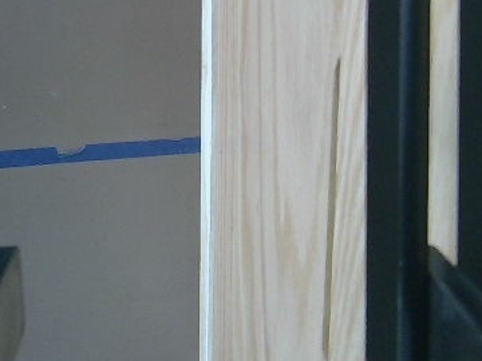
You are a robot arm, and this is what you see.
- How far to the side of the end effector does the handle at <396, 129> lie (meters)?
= right 0.037
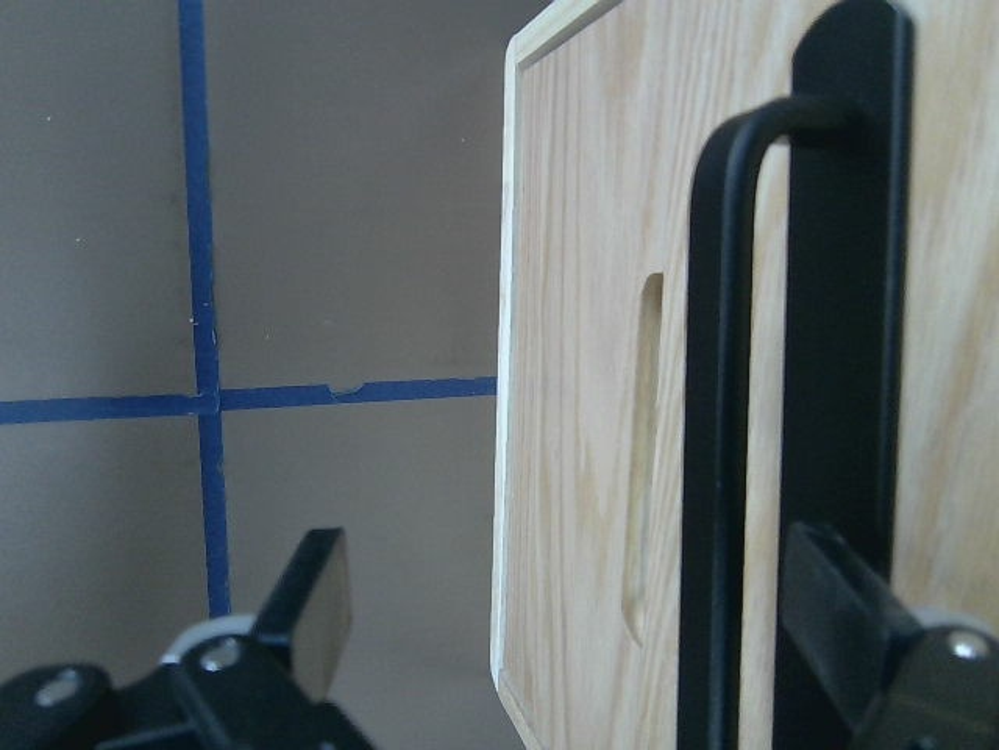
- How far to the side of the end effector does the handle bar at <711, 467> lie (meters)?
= right 0.027
